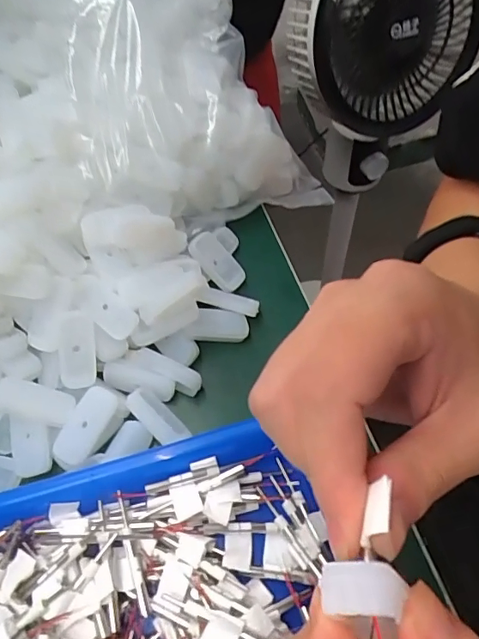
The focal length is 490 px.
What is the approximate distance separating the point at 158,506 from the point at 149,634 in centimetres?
5.6

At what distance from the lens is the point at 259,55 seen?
889mm

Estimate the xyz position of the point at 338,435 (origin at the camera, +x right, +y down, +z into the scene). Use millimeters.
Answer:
(27, 31, 134)

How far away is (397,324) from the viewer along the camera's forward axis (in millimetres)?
141

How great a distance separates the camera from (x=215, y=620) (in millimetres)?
215

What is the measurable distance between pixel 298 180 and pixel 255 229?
0.059 metres

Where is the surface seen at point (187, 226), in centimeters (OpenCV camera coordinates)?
(-3.6, -6.4, 33.9)

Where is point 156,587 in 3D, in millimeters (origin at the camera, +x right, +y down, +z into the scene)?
(-40, 131, 240)

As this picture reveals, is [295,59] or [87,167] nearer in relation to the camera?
[87,167]

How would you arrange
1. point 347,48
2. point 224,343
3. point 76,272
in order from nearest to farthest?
point 76,272 < point 224,343 < point 347,48

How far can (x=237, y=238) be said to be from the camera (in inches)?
13.48

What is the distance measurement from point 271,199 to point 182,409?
6.46 inches

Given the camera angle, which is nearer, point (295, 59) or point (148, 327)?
point (148, 327)

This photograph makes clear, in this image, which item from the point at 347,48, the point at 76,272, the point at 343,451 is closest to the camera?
the point at 343,451

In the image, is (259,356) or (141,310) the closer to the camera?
(141,310)

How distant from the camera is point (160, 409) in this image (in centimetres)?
28.6

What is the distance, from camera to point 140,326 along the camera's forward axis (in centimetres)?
28.3

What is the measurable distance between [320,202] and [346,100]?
235mm

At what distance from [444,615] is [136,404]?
0.191m

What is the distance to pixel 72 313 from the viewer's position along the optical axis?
0.270m

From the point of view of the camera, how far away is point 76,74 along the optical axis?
0.306 m

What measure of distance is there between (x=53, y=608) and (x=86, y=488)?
54 mm

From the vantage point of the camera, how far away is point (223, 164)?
328mm
